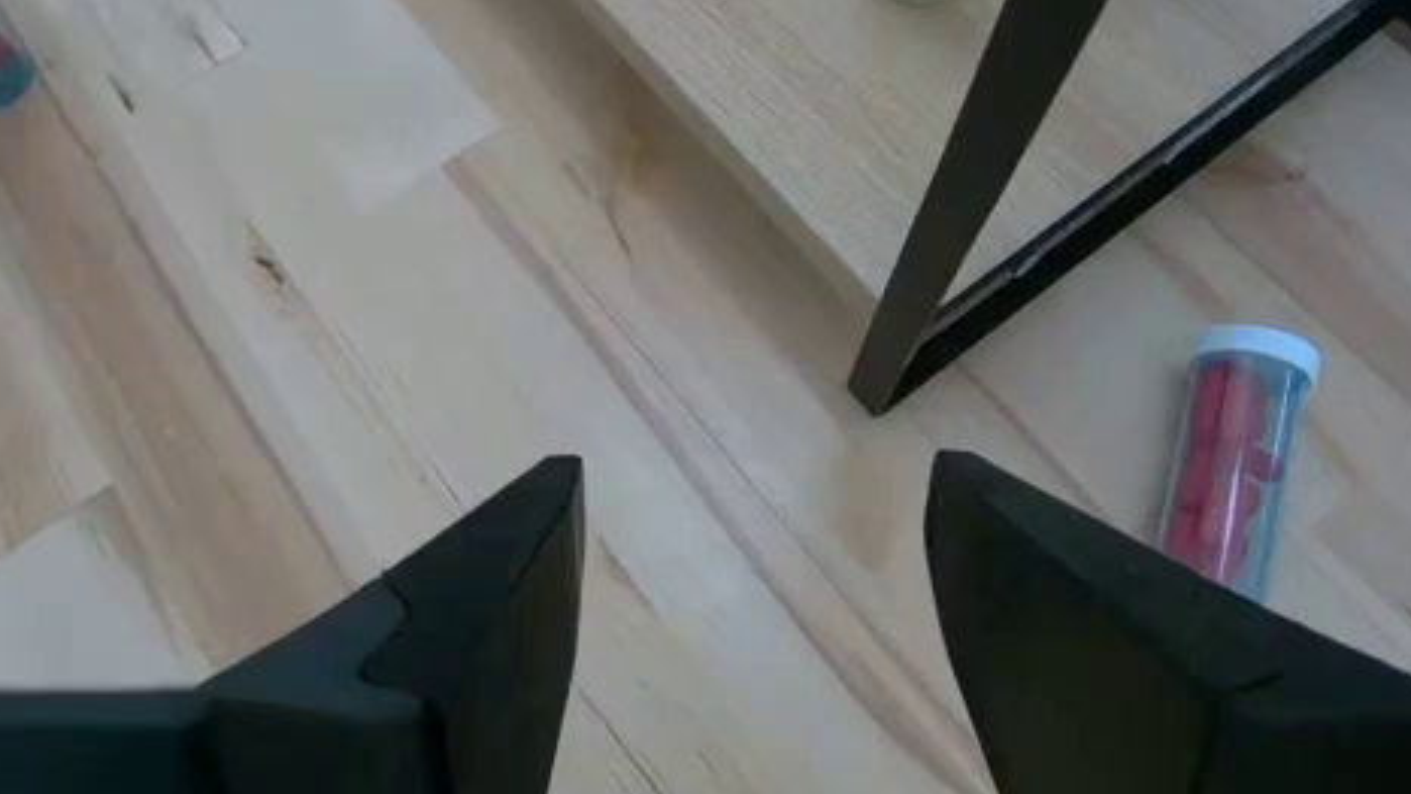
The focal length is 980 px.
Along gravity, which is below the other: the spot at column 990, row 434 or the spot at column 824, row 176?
the spot at column 990, row 434
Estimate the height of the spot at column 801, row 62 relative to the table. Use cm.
roughly 4.5 cm
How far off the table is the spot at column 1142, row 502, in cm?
roughly 0.0 cm
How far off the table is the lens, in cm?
roughly 22.8 cm
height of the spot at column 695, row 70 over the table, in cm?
roughly 4.4 cm
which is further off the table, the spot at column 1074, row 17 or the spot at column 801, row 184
the spot at column 1074, row 17
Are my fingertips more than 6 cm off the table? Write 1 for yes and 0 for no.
1
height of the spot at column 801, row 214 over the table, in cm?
roughly 4.3 cm
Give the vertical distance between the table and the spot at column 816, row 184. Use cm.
roughly 4.4 cm
